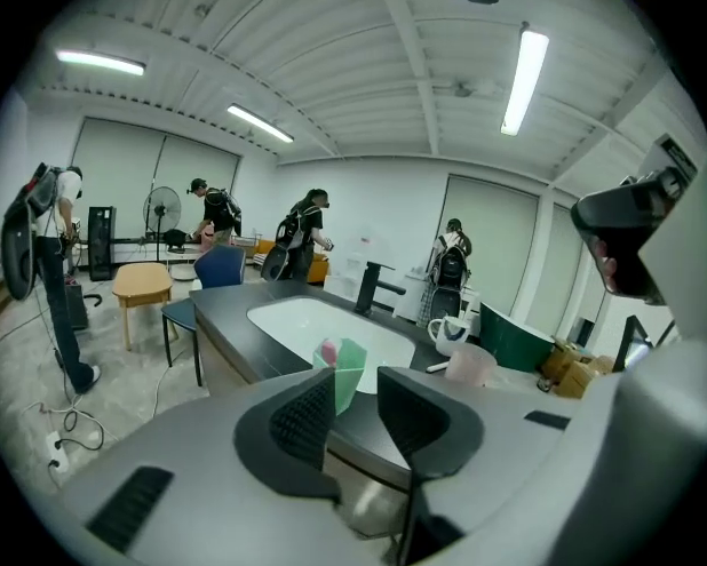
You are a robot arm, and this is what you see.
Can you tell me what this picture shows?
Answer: A gripper is held in front of a dark counter with a basin, in a bright room where several people wearing gear on their backs are standing around.
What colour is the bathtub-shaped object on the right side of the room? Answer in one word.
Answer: Green
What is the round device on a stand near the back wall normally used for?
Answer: It is a fan, normally used to move air and cool people down.
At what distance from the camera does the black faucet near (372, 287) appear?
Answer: 0.58 m
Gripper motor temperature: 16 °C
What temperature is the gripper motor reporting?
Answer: The gripper motor is reporting 16 °C.
